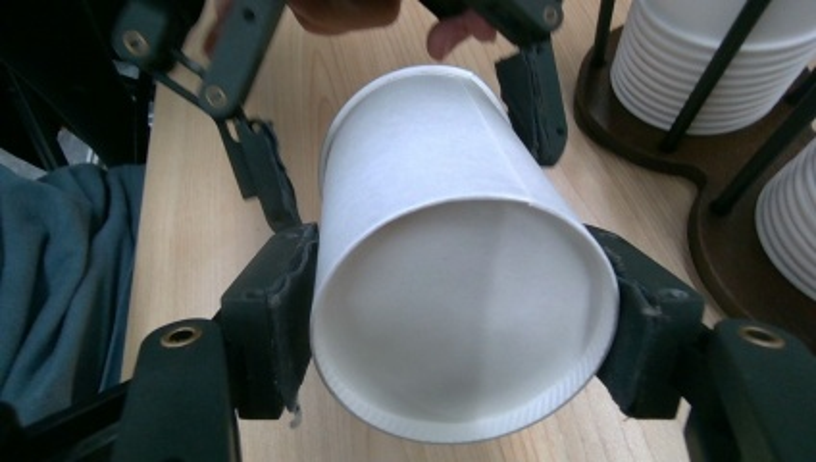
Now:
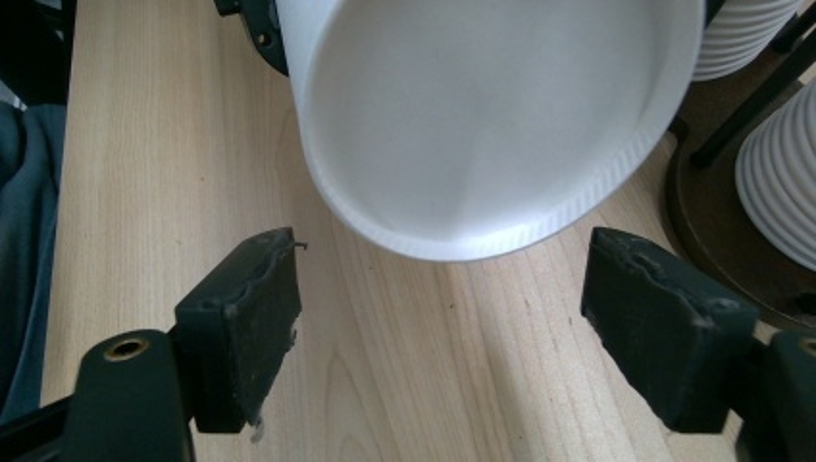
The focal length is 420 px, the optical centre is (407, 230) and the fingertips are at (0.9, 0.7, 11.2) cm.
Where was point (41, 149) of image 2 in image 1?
[122, 204]
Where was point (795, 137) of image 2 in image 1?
[807, 187]
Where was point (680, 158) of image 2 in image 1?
[700, 206]
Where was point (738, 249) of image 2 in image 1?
[763, 294]
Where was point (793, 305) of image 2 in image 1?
out of view
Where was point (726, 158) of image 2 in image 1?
[745, 206]
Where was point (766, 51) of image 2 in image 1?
[780, 103]
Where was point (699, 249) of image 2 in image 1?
[723, 292]
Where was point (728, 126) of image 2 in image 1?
[743, 176]
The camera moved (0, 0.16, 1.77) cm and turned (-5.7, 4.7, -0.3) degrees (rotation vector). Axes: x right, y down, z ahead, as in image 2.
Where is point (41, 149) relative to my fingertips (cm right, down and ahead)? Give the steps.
Match in image 1: (122, 204)
Lens distortion: small
Corrected for the turn = (122, 204) rotated by (5.7, -4.7, 0.3) degrees = (65, 157)
Shift in x = 65 - 41 = 24 px
Pixels from centre = 65 - 407 = -342 px
Depth = (focal length · move right - pixels from centre · move ahead) / shift = (420 · 0 - (-342) · 1.77) / 24 = (0 - (-605.34)) / 24 = 605.34 / 24 = 25.2 cm
Right of the camera ≈ -22.2 cm
Down from the camera ≈ -4.9 cm
From the fingertips = (right, down, depth) - fingertips = (-22.2, -4.9, 25.2) - (0.9, 0.7, 11.2) = (-23.1, -5.6, 14.0) cm
Between the fingers? no
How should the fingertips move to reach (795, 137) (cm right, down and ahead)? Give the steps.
Match in image 1: (807, 187)
Lens distortion: small
Corrected for the turn = (807, 187) rotated by (5.7, -4.7, 0.3) degrees = (751, 151)
Shift in x = 751 - 795 = -44 px
Pixels from centre = 751 - 407 = 344 px
Depth = (focal length · move right - pixels from centre · move ahead) / shift = (420 · 0 - 344 · 1.77) / (-44) = (0 - 608.88) / (-44) = -608.88 / (-44) = 13.8 cm
Right of the camera ≈ 12.9 cm
Down from the camera ≈ -3.1 cm
From the fingertips = (right, down, depth) - fingertips = (12.9, -3.1, 13.8) - (0.9, 0.7, 11.2) = (12.0, -3.8, 2.6) cm
Between the fingers? no
